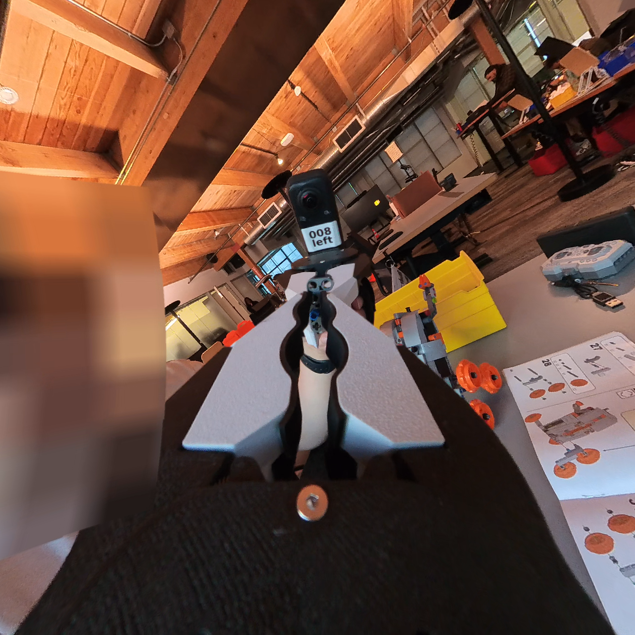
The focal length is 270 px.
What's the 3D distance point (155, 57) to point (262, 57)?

roughly 3.3ft

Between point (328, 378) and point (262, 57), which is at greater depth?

point (262, 57)

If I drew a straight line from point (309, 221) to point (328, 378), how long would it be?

roughly 0.8ft

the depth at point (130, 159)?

roughly 9.7ft

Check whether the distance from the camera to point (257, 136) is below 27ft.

yes

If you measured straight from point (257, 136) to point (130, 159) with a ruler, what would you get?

roughly 8.8ft

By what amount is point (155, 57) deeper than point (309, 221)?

roughly 7.1ft

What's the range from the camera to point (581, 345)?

roughly 1.1ft

